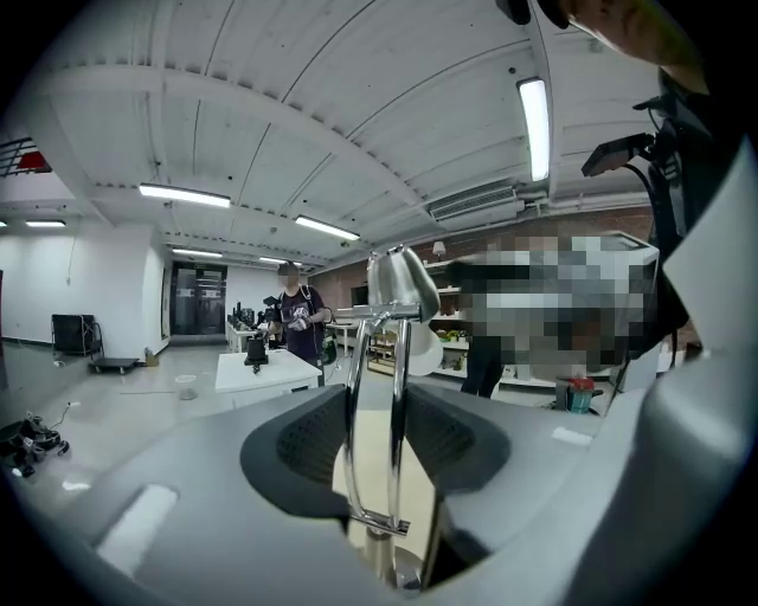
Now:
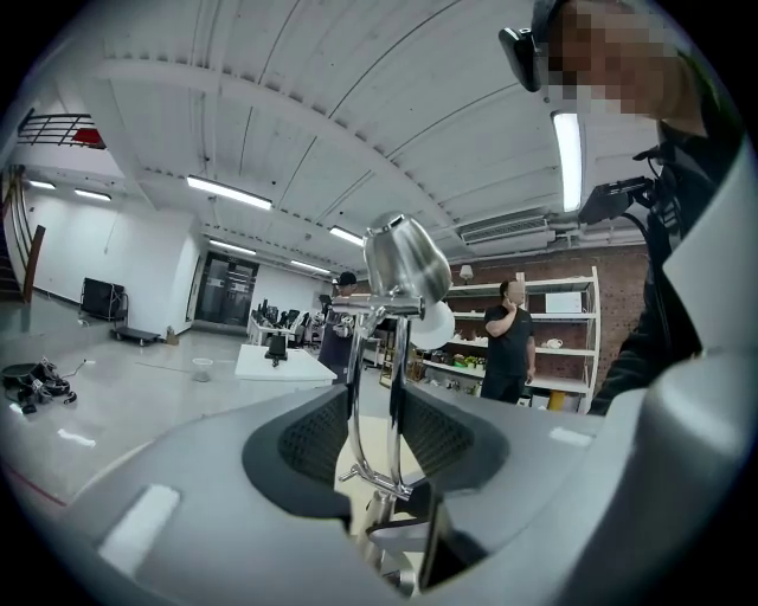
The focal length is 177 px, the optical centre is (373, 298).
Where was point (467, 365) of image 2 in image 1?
[449, 339]
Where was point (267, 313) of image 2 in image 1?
[242, 316]
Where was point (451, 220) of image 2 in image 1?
[419, 198]
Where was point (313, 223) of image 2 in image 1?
[277, 215]
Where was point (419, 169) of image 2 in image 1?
[382, 148]
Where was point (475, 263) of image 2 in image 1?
[447, 239]
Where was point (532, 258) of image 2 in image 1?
[503, 229]
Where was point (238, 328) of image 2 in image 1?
[217, 336]
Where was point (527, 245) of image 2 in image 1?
[497, 217]
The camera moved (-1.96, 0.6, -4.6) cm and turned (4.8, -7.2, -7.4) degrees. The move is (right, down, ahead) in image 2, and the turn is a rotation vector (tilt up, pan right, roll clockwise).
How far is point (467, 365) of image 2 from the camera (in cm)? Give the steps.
Match in image 1: (449, 339)
Lens distortion: too large to triangulate
Depth ≈ 262.2 cm
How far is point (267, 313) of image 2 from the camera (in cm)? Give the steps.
Match in image 1: (242, 316)
Lens distortion: too large to triangulate
Depth ≈ 323.1 cm
